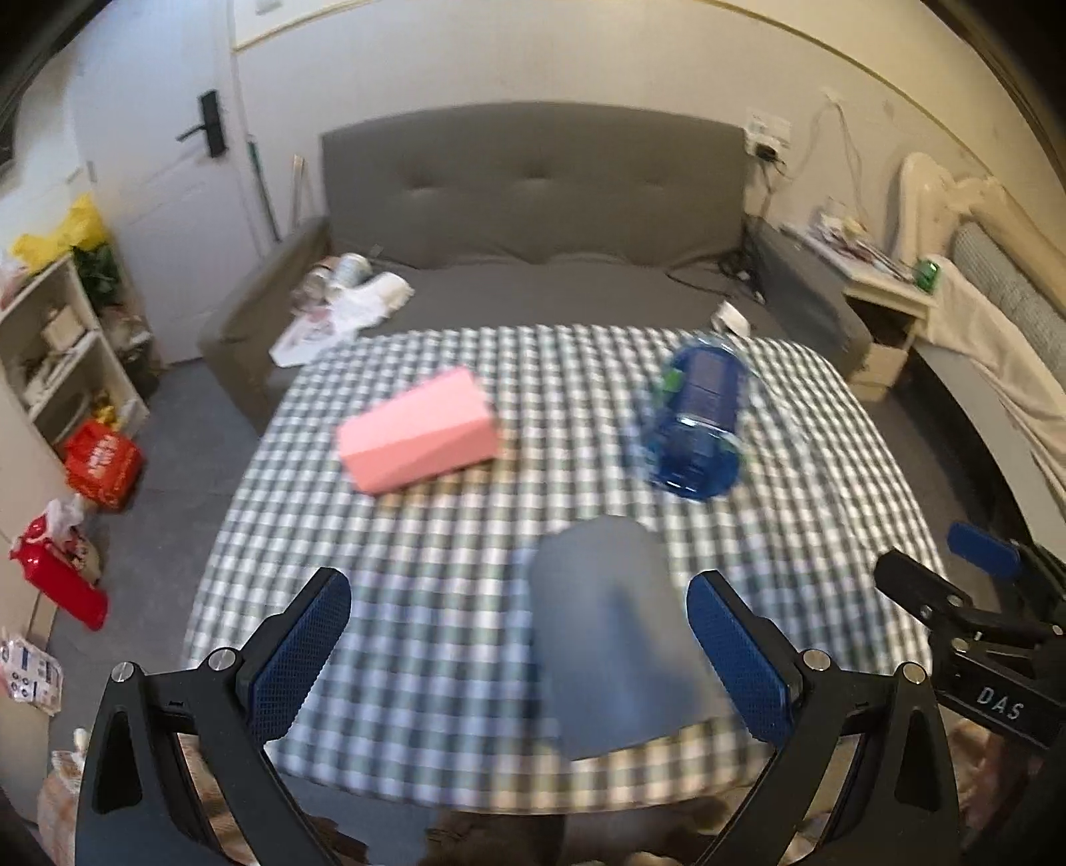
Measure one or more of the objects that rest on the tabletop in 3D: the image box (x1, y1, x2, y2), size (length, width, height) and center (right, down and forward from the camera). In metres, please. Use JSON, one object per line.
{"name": "blue plastic bottle", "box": [646, 335, 748, 500], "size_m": [0.095, 0.061, 0.065], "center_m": [0.113, -0.011, 0.268]}
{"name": "pink box", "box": [336, 368, 498, 495], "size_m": [0.096, 0.038, 0.061], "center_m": [-0.073, 0.007, 0.254]}

